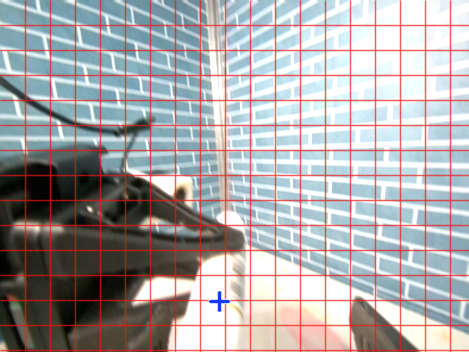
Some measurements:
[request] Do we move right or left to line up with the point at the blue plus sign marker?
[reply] Left
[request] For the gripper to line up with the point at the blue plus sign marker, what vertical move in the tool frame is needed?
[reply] Up 0.009 m
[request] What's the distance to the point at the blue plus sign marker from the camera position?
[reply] 0.088 m
